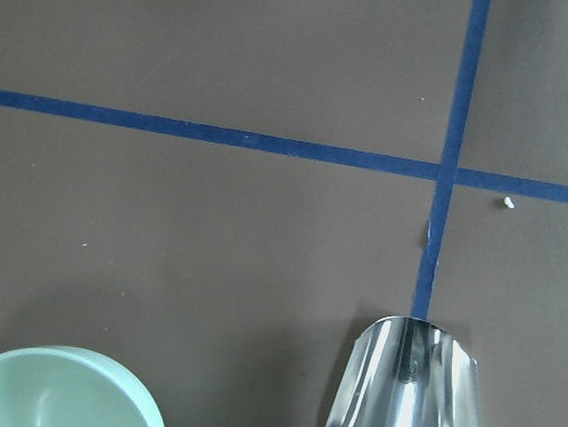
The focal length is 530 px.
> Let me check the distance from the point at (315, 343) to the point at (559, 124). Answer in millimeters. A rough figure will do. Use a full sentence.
Going straight from the point at (315, 343) to the point at (559, 124) covers 194 millimetres.
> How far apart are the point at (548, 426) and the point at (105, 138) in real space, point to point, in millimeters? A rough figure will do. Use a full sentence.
The vector from the point at (548, 426) to the point at (105, 138) has a length of 325 millimetres.
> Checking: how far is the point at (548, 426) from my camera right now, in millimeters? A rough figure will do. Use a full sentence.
The depth of the point at (548, 426) is 310 millimetres.
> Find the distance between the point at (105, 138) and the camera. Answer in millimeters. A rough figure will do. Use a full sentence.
In this image, the depth of the point at (105, 138) is roughly 336 millimetres.
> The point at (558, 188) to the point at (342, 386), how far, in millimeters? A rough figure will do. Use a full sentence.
Going straight from the point at (558, 188) to the point at (342, 386) covers 174 millimetres.
